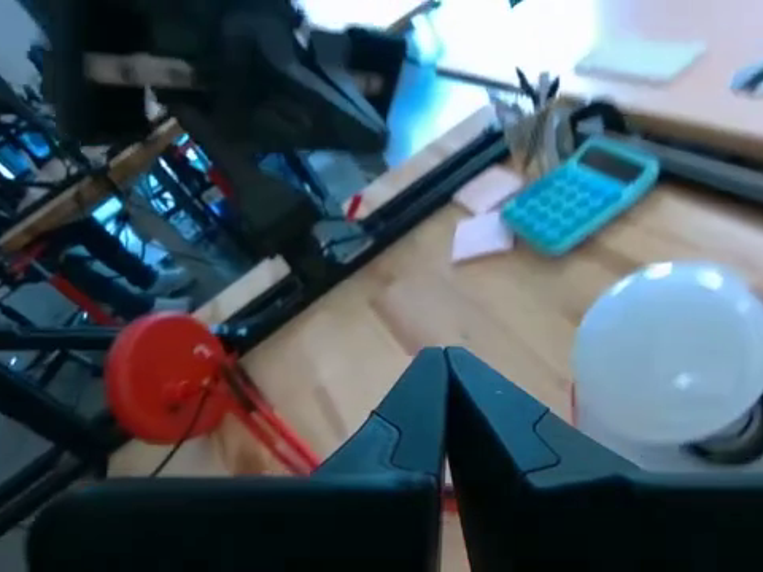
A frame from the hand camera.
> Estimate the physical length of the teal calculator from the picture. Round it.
around 16 cm
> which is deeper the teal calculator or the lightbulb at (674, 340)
I'd go with the teal calculator.
